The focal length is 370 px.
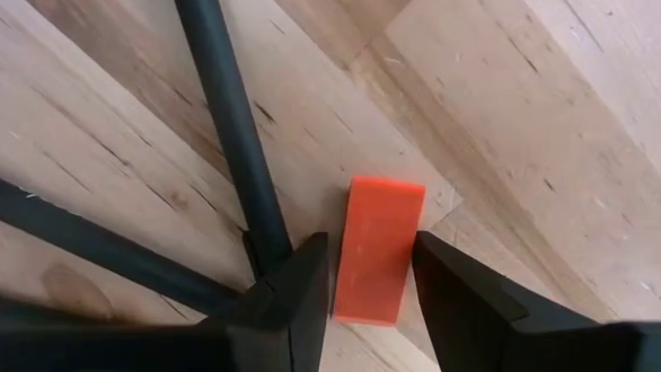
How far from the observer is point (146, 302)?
0.336 feet

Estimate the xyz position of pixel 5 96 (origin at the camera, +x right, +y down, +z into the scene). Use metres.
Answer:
(-0.074, -0.020, 0.084)

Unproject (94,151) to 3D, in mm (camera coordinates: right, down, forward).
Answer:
(-56, -8, 89)

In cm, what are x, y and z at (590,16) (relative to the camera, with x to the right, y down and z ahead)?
(5.7, -3.7, 7.7)

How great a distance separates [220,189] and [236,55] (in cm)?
3.2

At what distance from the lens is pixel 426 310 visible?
0.301 ft

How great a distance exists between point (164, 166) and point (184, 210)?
0.039 ft

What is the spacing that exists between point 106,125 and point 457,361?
0.309 ft

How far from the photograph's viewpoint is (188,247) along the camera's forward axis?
9.7cm

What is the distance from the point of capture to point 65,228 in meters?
0.090

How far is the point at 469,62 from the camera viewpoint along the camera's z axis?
0.081m

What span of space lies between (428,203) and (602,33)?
5.4cm

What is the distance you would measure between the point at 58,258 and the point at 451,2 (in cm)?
11.6

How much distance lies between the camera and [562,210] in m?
0.093

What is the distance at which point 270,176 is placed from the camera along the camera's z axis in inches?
3.43

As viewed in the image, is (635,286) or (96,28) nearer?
(96,28)

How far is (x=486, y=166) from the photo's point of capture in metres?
0.089

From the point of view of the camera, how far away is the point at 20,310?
102 mm

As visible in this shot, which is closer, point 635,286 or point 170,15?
point 170,15
